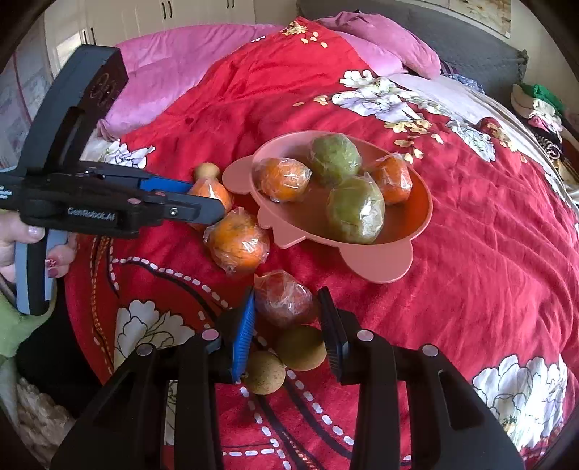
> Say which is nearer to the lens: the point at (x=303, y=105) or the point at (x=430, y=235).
point at (x=430, y=235)
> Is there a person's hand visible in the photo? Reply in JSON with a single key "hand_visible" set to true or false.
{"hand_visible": true}
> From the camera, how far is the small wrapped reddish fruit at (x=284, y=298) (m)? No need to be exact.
0.10
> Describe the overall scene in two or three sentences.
A bed is covered with a red flowered bedspread, with pillows and folded fabrics around its far edges. Fruit, some of it wrapped in clear plastic, sits in a bowl and on the bedspread. A black gripper reaches in from the bottom, and a hand on the left holds another black gripper device.
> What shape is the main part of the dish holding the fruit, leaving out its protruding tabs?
It is round.
